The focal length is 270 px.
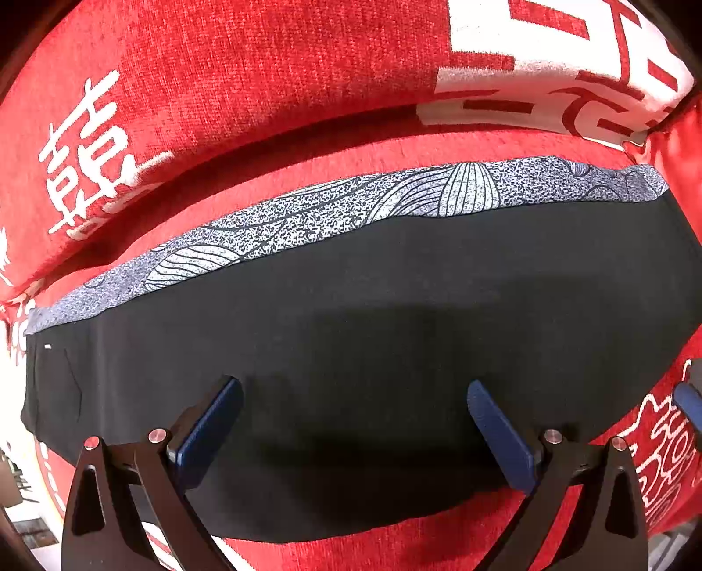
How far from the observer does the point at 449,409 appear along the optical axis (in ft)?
0.367

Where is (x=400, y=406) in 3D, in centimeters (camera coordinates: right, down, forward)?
(2.2, 4.9, 11.8)

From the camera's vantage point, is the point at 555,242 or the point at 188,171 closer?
the point at 555,242

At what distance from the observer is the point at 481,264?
0.124 m

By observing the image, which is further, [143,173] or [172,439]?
[143,173]

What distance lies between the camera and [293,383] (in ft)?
0.411

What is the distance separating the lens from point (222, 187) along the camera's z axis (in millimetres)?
193

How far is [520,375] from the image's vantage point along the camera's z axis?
0.350ft

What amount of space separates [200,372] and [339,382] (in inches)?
3.20

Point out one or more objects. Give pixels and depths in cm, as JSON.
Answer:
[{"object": "pants", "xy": [373, 351], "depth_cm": 12.5}]

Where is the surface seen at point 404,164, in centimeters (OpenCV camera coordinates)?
(3.5, -9.3, 17.0)

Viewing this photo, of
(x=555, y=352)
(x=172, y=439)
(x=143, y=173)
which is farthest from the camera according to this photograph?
(x=143, y=173)

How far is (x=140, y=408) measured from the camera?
13.6 cm

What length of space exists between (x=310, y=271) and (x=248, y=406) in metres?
0.077

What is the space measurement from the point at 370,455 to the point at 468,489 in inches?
2.05

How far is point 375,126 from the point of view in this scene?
188mm

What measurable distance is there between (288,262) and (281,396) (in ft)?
0.230

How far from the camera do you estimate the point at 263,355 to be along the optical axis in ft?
0.429
